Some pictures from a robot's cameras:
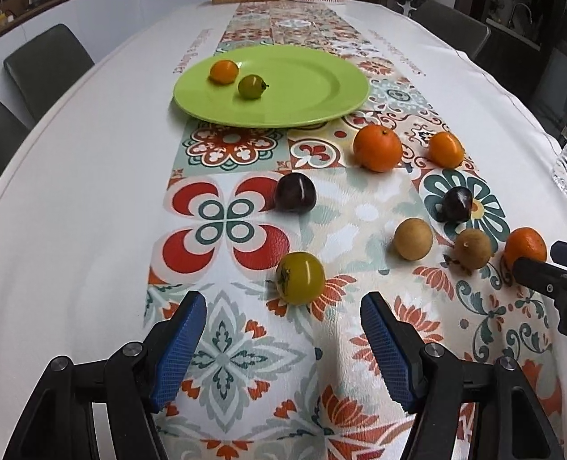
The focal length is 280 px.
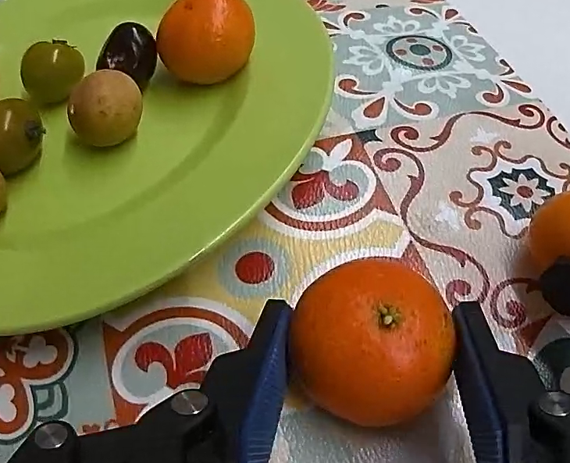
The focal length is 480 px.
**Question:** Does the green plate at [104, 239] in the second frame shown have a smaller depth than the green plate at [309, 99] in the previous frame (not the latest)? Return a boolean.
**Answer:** True

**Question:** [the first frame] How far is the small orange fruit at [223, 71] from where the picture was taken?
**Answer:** Around 27.2 cm.

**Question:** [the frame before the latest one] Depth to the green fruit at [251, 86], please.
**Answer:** Around 25.0 cm.

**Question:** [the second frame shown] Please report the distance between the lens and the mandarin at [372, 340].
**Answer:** Around 9.8 cm.

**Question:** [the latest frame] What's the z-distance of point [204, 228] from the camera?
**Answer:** Around 13.1 cm.

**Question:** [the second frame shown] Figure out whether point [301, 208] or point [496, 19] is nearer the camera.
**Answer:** Point [301, 208].

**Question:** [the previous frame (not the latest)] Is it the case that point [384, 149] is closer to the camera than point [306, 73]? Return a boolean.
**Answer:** True

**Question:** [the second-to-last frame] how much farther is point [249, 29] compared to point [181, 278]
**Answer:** Around 30.3 cm.

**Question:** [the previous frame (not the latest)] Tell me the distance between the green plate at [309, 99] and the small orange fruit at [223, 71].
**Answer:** Around 10.5 cm.

